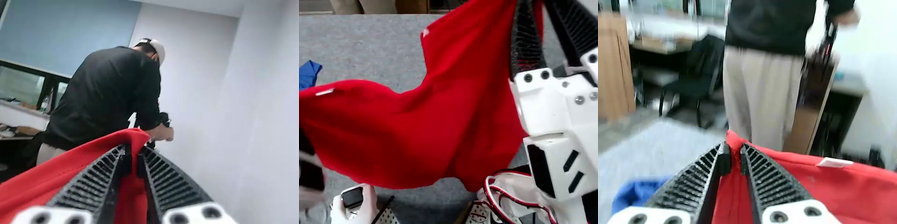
Question: Check which of point <665, 70> and point <869, 142> is farther from the camera.
Answer: Point <665, 70>, it's more distant.

Question: Point <749, 30> is how far from point <698, 44>?
Answer: Close to 143 centimetres.

Question: Could you estimate how far point <877, 99> is from the camera?
Answer: 132 centimetres.

Question: checking depth order, point <744, 56> or point <698, 44> nearer the camera?
Answer: Point <744, 56>, I think.

Question: What's the depth to point <749, 30>?
Answer: I'd estimate 69 centimetres.

